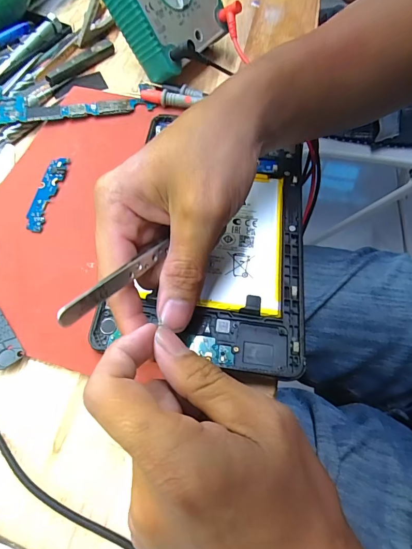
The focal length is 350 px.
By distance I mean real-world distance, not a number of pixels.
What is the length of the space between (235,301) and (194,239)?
6.4 centimetres

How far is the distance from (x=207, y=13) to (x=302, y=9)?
16.2 cm

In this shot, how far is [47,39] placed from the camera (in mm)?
356

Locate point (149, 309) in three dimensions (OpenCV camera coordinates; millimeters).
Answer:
(-37, 22, 215)

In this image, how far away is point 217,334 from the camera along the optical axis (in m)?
0.21

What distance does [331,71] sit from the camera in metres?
0.22

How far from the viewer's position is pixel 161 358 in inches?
6.19

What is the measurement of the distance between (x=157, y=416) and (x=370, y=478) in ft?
0.83

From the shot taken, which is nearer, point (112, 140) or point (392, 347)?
point (112, 140)

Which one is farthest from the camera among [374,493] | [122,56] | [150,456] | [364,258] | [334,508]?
[364,258]

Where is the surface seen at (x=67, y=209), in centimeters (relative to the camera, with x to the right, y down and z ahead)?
(-10.6, -4.8, 25.8)

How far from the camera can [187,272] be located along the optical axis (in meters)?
0.17

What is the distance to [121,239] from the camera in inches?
6.76

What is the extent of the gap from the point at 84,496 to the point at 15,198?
0.21 metres

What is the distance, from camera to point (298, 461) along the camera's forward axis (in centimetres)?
13.5

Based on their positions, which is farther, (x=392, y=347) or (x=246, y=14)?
(x=246, y=14)

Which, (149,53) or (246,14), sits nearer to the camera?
(149,53)

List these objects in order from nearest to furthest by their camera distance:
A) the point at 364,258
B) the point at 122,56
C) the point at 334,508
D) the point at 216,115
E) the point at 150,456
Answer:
the point at 150,456, the point at 334,508, the point at 216,115, the point at 122,56, the point at 364,258

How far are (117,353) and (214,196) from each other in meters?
0.08

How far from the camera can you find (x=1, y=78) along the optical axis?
0.32 metres

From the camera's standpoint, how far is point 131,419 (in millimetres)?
121

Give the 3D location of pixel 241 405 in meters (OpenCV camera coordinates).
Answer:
(0.013, 0.054, 0.145)

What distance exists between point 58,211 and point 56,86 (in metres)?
0.16
